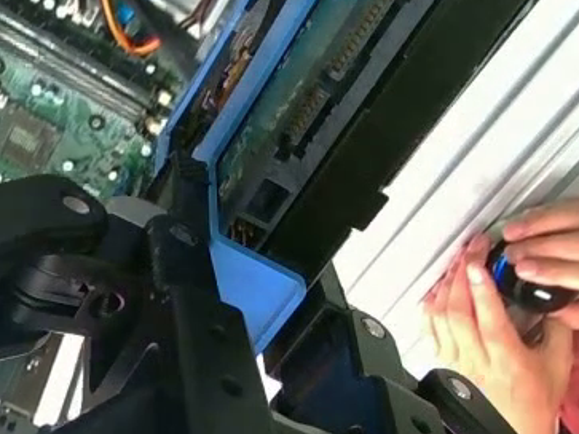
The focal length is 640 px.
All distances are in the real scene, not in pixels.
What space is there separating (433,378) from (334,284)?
2.9 cm

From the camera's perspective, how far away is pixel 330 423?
109 mm

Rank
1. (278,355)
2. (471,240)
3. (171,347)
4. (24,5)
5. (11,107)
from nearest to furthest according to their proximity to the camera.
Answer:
(171,347), (278,355), (24,5), (11,107), (471,240)

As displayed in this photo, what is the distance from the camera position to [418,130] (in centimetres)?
11.7

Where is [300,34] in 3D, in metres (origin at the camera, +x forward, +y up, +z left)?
(0.135, 0.038, -0.002)

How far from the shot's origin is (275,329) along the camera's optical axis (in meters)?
0.126

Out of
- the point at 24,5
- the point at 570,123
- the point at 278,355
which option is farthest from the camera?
the point at 570,123

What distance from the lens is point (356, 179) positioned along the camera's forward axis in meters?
0.121

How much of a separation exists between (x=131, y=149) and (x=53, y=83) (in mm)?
68

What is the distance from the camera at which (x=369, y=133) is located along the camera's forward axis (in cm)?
11.7

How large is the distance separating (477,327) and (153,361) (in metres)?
0.435

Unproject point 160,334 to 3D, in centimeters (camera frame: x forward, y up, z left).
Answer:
(8.8, -1.7, 1.8)

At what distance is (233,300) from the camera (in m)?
0.122

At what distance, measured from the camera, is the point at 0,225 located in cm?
8.8

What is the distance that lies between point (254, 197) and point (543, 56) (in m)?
0.388

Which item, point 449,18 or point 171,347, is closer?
point 171,347

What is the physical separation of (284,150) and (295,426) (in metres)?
0.054

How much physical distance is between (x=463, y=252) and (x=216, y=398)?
462mm

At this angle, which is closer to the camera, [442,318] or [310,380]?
[310,380]

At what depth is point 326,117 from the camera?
11.9cm

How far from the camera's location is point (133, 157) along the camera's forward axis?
17.28 inches

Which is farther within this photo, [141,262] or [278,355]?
[278,355]

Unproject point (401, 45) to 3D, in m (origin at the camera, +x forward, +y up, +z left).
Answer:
(0.112, 0.029, -0.018)
